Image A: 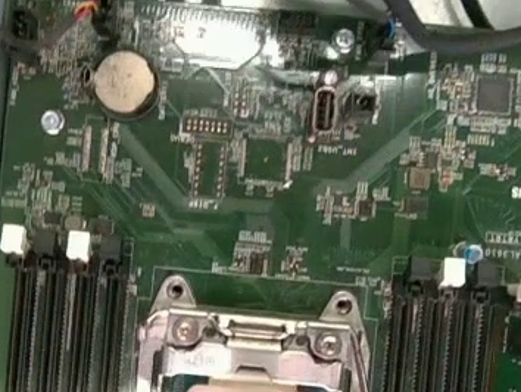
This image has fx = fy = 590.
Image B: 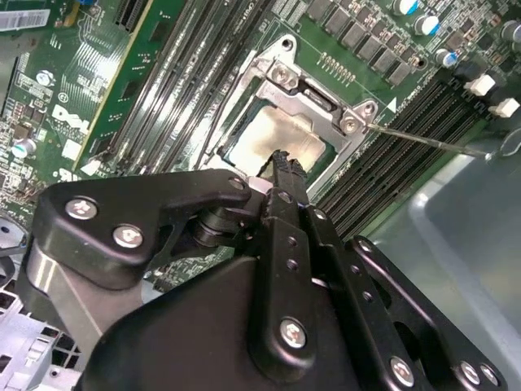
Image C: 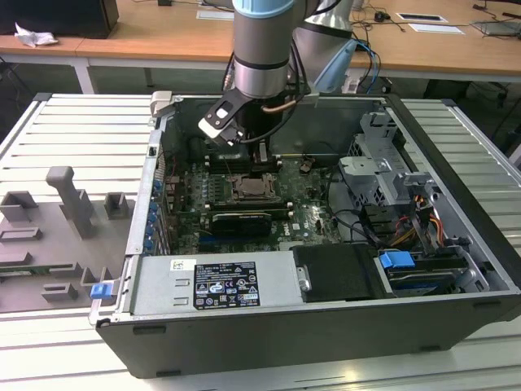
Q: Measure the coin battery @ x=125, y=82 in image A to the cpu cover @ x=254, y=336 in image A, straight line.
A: Estimated: 9.2 centimeters.
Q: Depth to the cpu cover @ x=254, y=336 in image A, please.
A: That's 18.6 centimeters.
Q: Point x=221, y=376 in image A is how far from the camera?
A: It's about 18.3 centimeters away.
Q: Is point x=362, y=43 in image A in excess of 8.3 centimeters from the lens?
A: Yes.
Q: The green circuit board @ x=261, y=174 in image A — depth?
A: Estimated at 19.6 centimeters.
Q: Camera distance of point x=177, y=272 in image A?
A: Roughly 19.2 centimeters.
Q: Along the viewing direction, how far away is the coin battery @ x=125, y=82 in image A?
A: Approximately 19.0 centimeters.
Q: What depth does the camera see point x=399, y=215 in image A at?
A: 19.7 centimeters.
